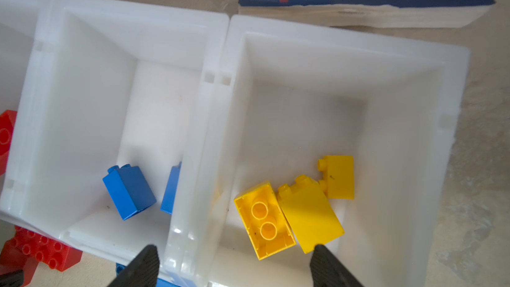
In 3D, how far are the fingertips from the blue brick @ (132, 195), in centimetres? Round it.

I'd put it at 12 cm.

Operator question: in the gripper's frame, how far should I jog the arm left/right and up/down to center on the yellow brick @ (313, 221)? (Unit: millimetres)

Shift 59 mm right and 31 mm down.

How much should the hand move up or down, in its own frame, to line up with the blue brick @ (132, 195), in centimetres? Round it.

It's 3 cm down in the gripper's frame.

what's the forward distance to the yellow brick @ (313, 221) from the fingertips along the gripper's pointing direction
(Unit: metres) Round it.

0.05 m along the approach axis.

